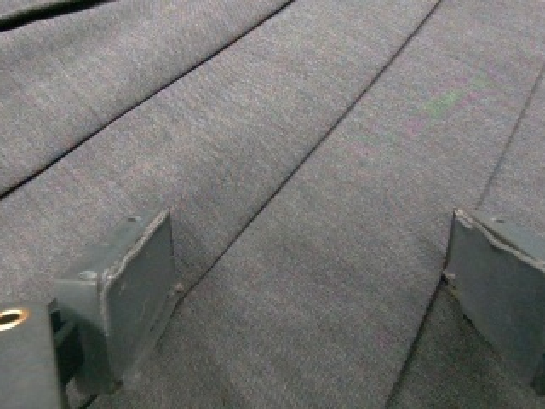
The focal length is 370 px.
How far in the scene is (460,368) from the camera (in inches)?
3.15

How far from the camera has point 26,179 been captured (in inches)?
4.51

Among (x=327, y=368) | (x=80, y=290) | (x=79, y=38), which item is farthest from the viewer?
(x=79, y=38)

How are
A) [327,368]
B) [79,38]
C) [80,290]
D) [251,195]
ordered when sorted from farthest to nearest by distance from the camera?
[79,38] > [251,195] > [327,368] > [80,290]

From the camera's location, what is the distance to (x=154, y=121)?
0.440 ft

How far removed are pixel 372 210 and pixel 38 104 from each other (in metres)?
0.12

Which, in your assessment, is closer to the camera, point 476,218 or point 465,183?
point 476,218

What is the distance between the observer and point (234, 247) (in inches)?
4.29

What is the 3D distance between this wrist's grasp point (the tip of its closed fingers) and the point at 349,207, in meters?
0.01

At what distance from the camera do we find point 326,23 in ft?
0.52

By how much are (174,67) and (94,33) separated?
0.04m

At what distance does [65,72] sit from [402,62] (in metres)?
0.13

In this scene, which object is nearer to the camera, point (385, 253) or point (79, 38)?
point (385, 253)

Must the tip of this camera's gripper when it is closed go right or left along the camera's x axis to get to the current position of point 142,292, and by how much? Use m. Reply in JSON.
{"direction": "left", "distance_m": 0.036}

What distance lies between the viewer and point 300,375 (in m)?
0.09

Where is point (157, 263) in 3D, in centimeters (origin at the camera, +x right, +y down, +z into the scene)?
(-2.5, 1.3, 8.0)

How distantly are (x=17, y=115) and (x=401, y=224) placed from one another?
0.435 feet

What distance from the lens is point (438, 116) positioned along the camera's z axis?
131 mm

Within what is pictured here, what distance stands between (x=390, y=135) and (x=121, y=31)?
121 millimetres

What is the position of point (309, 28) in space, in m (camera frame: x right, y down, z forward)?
(0.016, -0.075, 0.158)

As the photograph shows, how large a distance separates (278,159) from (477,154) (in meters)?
0.07

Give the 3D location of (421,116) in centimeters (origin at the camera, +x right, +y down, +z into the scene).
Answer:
(5.3, -3.1, 13.1)

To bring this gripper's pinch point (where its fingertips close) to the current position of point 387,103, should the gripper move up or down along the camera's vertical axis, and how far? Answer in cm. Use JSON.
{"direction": "up", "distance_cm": 4.4}

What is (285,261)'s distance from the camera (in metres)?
0.11

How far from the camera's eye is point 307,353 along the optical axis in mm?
93

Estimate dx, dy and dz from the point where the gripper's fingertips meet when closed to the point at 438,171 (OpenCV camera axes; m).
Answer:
(0.044, -0.017, 0.007)
